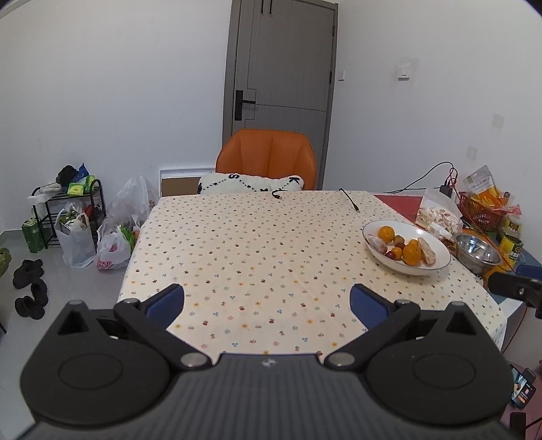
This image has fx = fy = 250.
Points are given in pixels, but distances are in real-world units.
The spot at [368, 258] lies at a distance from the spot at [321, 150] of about 1.75 m.
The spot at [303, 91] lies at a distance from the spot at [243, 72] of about 0.50 m.
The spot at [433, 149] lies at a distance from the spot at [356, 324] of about 1.10 m.
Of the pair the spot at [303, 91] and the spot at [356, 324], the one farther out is the spot at [303, 91].
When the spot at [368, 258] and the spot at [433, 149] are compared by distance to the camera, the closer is the spot at [368, 258].
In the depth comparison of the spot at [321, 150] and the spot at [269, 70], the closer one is the spot at [269, 70].
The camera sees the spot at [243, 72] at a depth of 1.61 m.
